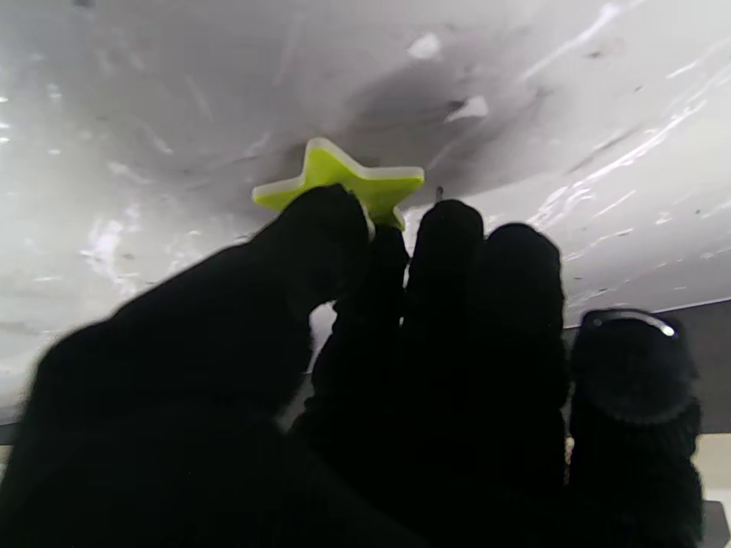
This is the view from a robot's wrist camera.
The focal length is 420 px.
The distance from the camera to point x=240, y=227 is 14.4 centimetres.
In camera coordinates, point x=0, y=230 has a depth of 14.0 centimetres.
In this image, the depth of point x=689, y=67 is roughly 8.7 centimetres.
